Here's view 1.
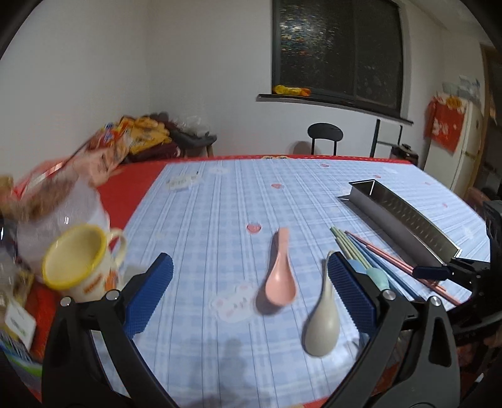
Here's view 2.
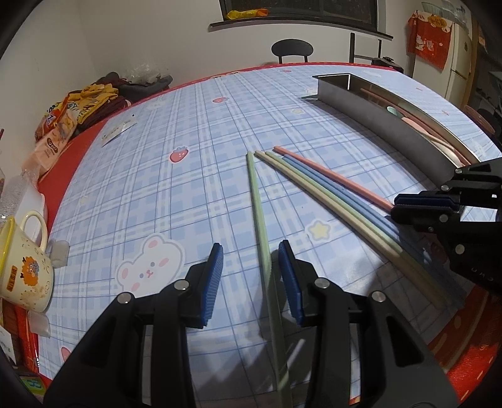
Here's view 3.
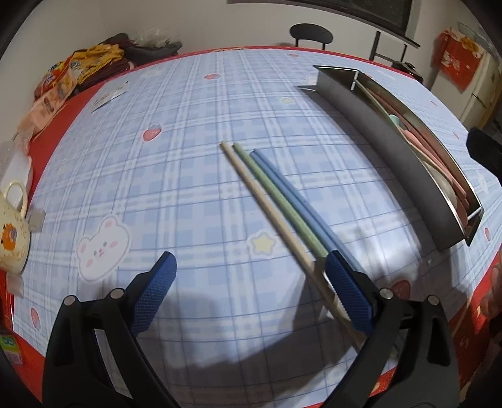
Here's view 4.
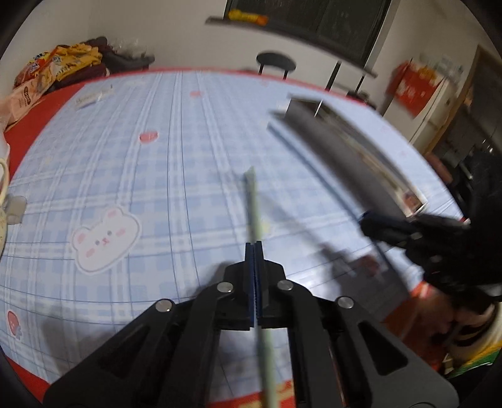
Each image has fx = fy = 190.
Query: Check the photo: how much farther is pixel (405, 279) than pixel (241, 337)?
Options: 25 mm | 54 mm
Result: 54 mm
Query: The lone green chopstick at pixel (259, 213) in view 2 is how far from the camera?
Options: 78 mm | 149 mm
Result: 149 mm
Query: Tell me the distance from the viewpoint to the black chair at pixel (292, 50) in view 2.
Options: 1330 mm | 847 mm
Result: 847 mm
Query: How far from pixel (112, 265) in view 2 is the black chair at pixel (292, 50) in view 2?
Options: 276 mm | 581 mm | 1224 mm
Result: 1224 mm
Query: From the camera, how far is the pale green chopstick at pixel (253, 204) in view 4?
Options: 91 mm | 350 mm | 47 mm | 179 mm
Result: 179 mm
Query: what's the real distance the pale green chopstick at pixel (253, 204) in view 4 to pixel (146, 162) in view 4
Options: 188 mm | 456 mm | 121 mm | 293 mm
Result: 121 mm
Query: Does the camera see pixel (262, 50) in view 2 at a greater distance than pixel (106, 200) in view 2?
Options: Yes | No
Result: Yes
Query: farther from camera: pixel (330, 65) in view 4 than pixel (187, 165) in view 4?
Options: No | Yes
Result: Yes
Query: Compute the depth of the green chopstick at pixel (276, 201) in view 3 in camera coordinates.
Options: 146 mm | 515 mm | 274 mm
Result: 146 mm
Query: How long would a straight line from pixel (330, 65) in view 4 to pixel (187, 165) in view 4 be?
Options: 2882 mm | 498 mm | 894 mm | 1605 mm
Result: 1605 mm
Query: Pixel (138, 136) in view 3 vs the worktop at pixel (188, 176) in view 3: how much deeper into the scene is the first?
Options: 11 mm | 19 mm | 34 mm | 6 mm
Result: 34 mm
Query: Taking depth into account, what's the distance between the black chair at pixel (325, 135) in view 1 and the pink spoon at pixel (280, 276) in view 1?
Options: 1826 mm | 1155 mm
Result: 1155 mm
